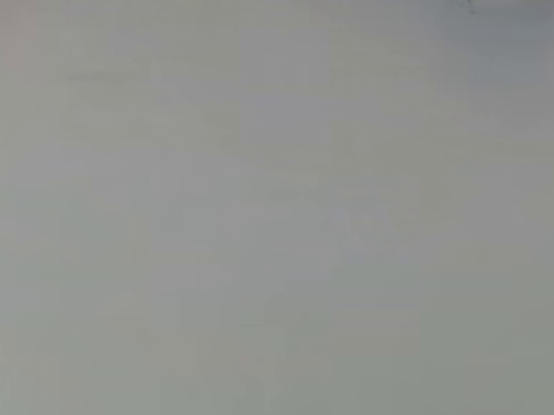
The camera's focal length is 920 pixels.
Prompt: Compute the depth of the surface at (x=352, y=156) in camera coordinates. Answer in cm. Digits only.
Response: 38.6

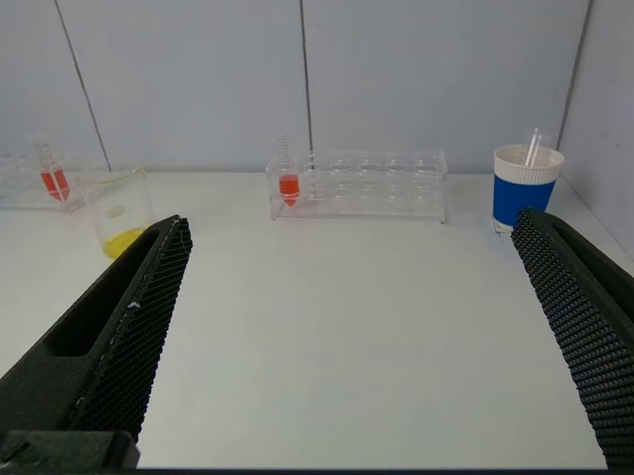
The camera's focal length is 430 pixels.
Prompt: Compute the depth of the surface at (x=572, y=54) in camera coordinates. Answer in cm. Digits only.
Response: 61.6

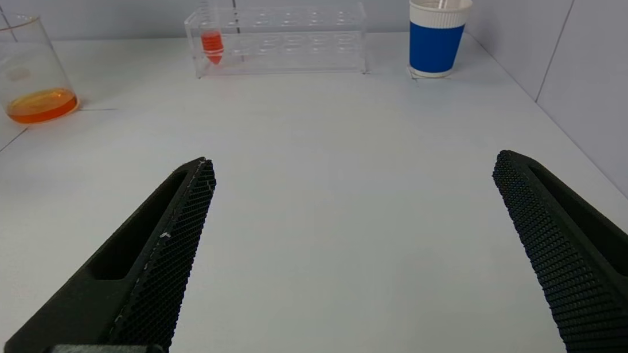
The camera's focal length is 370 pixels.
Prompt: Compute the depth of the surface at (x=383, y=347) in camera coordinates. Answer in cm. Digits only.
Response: 21.5

